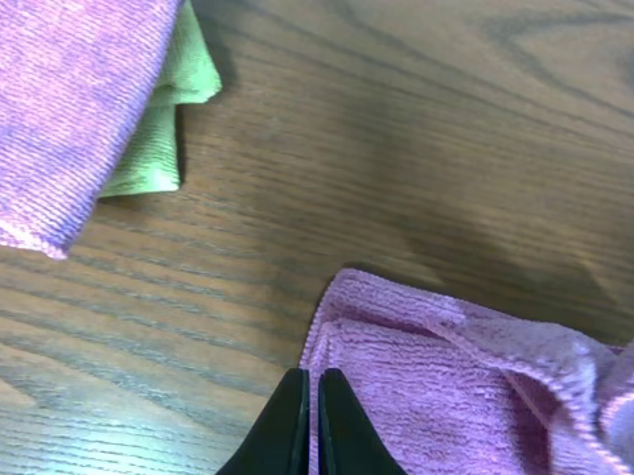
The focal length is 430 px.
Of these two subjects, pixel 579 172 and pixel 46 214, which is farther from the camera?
pixel 579 172

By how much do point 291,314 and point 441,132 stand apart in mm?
132

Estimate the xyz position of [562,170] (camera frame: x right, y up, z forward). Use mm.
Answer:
(143, 39, 251)

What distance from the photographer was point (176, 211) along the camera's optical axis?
0.210 metres

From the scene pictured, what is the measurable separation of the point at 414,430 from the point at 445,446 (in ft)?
0.056

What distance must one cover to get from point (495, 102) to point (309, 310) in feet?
0.540

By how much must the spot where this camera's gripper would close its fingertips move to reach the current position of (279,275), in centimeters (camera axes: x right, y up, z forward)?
(-1.6, 1.5, 11.7)

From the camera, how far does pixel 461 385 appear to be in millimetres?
208

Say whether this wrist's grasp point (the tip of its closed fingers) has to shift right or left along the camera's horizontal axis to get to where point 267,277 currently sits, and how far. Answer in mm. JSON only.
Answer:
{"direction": "left", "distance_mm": 22}

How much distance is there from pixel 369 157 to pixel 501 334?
0.110 m

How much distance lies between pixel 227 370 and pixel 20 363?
0.090m

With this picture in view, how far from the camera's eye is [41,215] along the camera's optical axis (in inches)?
5.51

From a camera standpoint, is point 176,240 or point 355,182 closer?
point 176,240

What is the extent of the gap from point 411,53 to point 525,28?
80mm

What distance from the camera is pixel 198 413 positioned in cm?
19.3

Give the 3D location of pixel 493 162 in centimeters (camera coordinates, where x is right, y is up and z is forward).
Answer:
(10.0, 4.2, 24.4)

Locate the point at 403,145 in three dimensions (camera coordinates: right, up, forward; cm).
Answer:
(4.8, 5.1, 23.8)

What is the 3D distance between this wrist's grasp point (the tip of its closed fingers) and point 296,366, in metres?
0.113

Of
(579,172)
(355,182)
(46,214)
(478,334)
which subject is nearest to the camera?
(46,214)

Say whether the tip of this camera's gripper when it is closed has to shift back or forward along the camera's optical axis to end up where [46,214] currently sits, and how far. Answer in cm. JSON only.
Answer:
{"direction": "forward", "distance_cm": 4.6}

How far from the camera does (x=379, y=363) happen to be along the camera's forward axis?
20.8cm

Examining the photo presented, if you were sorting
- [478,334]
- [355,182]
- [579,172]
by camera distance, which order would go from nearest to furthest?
[478,334], [355,182], [579,172]

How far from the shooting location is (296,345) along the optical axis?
8.12 inches

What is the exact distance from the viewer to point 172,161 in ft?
0.659

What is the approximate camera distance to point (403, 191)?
0.232 m

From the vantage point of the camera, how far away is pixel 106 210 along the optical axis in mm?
205
